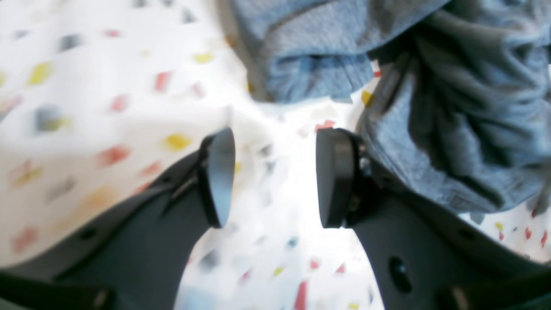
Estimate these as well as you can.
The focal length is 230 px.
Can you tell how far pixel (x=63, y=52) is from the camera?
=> 11.5 cm
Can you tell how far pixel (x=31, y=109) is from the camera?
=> 11.1 cm
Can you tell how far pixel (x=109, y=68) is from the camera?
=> 12.1 cm
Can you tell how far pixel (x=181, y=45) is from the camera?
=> 13.1 cm
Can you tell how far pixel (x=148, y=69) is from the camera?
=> 12.6 cm
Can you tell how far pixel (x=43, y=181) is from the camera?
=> 11.1 cm
